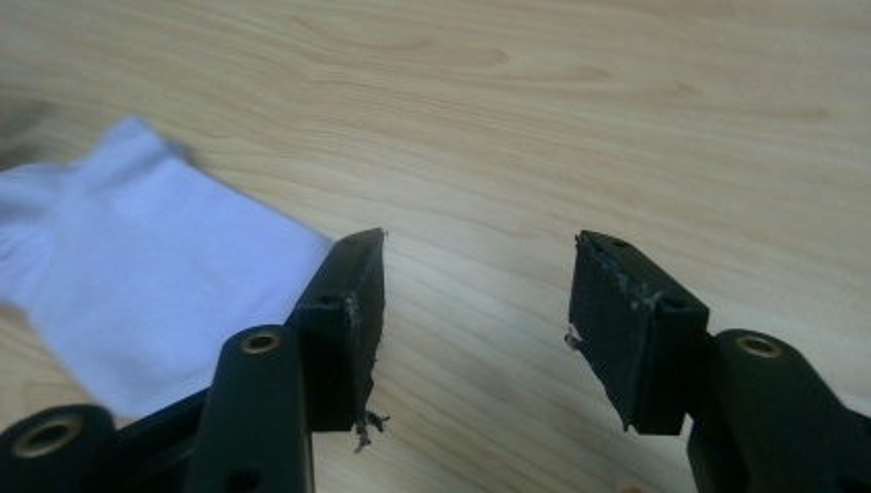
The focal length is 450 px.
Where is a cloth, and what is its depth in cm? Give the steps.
Pixel: (153, 263)
Edge pixels: (66, 367), (192, 169)
Span in the image = sqrt((192 - 66)^2 + (367 - 169)^2) = 235 px
True span: about 9.2 cm
Distance = focal length * true span / span in the image = 450 * 9.2 / 235 = 17.6 cm
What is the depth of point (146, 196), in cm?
19.8
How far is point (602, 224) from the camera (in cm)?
16.4
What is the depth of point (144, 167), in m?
0.204
